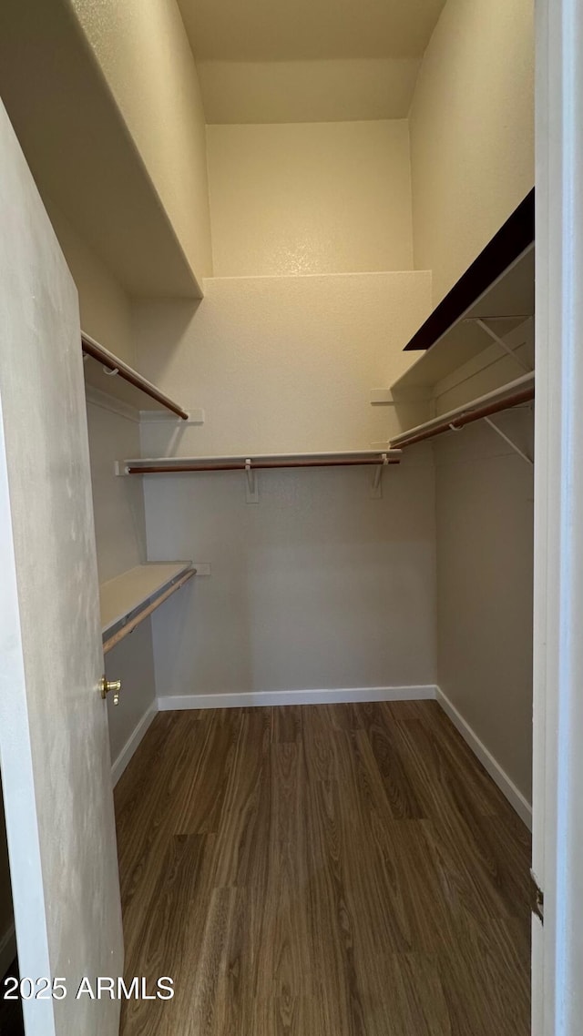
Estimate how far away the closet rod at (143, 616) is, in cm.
152.9
